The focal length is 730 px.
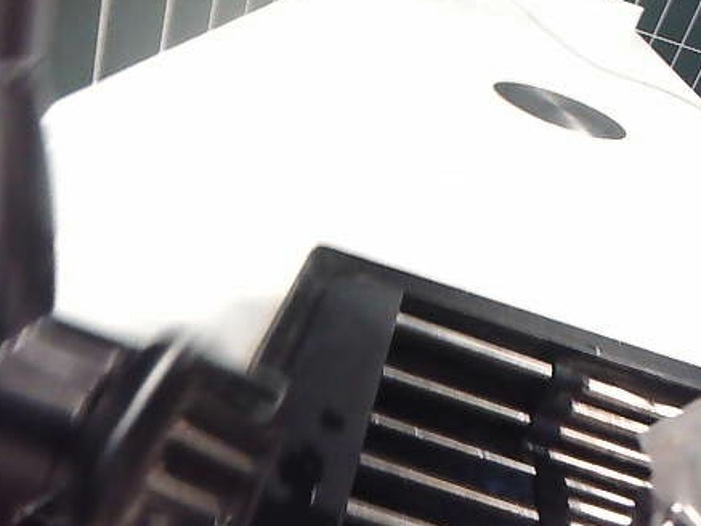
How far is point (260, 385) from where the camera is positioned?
0.158 metres

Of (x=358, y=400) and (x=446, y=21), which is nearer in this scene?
(x=358, y=400)

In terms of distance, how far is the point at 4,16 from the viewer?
125mm

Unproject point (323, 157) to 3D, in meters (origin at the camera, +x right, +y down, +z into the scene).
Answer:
(-0.019, -0.075, 0.518)

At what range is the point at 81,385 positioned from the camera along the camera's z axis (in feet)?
0.484

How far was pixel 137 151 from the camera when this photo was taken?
1.360ft

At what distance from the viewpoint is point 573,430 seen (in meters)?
0.376

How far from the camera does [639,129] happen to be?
866 millimetres

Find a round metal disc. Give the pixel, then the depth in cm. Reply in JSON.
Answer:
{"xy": [557, 109], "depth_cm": 83.6}

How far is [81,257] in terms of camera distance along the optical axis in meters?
0.341

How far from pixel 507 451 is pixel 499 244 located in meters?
0.143

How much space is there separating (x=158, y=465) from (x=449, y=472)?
25.7cm

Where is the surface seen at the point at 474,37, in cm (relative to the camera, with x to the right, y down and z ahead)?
(18.7, -34.3, 107.9)

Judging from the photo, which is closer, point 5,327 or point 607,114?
point 5,327

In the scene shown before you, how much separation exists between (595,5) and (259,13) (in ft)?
4.409

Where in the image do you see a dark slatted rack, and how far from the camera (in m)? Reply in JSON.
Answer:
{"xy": [573, 480], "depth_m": 0.387}

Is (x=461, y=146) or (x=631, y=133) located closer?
(x=461, y=146)

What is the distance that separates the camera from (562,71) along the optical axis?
3.426ft

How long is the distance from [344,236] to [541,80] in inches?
24.35
